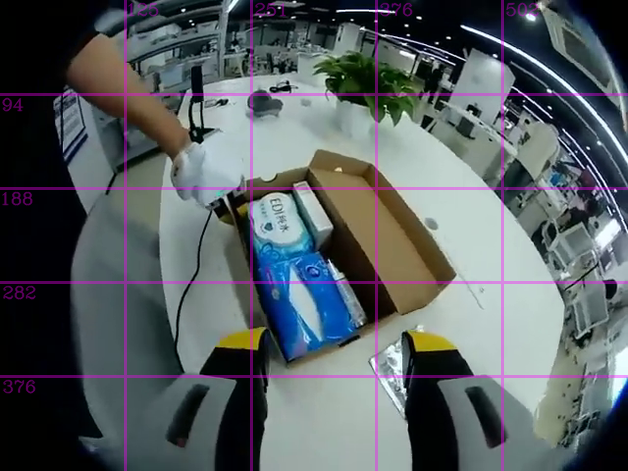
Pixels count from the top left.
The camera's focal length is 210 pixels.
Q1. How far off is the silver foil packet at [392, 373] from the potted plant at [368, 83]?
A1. 0.719 m

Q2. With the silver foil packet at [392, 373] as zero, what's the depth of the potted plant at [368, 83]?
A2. 0.220 m

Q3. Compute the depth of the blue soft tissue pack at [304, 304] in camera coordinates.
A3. 0.253 m

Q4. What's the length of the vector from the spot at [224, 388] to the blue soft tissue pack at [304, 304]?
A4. 0.202 m

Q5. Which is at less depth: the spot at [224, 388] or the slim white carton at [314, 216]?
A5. The spot at [224, 388]

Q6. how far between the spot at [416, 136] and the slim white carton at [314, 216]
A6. 0.782 m

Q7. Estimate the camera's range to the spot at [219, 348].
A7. 0.079 m

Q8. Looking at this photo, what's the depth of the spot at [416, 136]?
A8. 0.812 m

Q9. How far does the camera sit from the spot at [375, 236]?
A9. 0.319 m

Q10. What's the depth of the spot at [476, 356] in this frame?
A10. 0.294 m

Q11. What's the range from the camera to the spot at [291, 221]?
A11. 0.318 m

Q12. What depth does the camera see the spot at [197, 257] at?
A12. 0.312 m

